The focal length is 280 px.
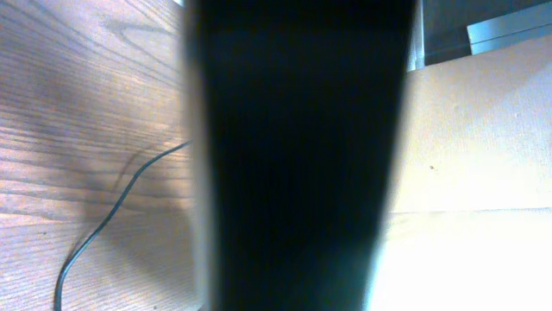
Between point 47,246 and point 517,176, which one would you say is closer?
point 47,246

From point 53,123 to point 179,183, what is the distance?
0.187m

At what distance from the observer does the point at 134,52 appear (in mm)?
399

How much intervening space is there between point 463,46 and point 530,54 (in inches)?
5.74

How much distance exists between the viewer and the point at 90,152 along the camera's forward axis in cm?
32.8

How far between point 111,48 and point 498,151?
0.862 metres

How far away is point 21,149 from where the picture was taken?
0.269 metres

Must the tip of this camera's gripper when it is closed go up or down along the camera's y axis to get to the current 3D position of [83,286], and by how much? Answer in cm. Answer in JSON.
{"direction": "down", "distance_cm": 10.8}

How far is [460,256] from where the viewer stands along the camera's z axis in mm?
725

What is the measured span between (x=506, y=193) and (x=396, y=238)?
0.295m

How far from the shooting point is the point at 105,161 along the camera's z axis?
342 mm

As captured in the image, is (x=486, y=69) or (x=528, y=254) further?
(x=486, y=69)

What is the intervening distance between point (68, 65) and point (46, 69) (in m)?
0.024

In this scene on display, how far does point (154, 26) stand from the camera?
17.24 inches

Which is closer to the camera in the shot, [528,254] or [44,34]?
[44,34]

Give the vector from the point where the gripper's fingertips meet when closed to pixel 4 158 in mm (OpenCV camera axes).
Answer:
(-254, -32, 163)

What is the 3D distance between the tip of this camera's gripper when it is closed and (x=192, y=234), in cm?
39.6

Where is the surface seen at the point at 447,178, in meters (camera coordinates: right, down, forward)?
(0.461, 0.060, 0.758)

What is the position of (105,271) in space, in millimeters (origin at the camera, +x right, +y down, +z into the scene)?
(-202, 135, 325)

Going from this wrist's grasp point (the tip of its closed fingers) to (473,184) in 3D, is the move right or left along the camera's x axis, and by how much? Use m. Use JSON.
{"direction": "right", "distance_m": 0.514}

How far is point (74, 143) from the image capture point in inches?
12.32

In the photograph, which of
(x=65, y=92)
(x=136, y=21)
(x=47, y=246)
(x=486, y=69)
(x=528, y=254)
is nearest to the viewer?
(x=47, y=246)

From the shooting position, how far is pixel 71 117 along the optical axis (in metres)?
0.313

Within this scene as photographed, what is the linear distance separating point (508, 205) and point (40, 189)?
2.997 feet

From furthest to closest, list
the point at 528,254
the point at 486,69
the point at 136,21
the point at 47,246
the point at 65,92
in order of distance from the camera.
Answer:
the point at 486,69 → the point at 528,254 → the point at 136,21 → the point at 65,92 → the point at 47,246

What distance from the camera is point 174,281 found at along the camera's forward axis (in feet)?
1.344

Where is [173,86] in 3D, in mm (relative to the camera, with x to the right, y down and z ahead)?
(-171, -114, 459)
